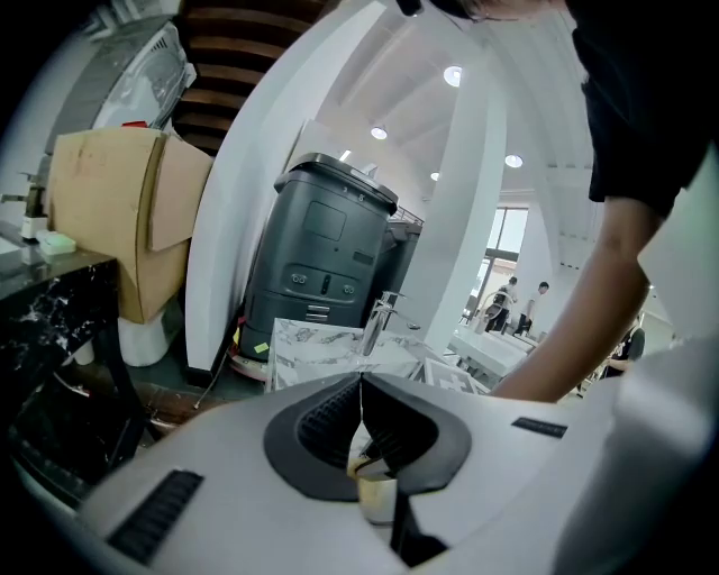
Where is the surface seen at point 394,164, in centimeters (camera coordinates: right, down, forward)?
(106.0, -367.8, 427.3)

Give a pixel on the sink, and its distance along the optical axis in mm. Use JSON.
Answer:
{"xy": [320, 338], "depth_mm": 399}

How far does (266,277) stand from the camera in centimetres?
62.3

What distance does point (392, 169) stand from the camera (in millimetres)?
4291

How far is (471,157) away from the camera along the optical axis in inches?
21.32

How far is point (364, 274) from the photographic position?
2.612 ft

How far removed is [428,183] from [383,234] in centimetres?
524.2

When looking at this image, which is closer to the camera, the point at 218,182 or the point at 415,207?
the point at 218,182

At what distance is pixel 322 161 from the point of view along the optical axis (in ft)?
1.692

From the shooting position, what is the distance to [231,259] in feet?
2.137

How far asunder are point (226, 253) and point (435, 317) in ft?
2.755

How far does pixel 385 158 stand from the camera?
4.153 meters

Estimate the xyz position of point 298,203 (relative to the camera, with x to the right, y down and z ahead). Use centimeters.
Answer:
(-22.8, -32.4, 58.2)

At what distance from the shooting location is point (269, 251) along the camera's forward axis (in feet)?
2.017

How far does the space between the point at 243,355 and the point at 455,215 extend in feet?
3.617

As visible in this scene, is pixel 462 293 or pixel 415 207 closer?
pixel 462 293

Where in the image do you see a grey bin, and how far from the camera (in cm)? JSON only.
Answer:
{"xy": [327, 253], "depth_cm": 67.2}

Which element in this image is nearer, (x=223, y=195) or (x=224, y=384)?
(x=223, y=195)

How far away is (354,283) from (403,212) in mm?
5179
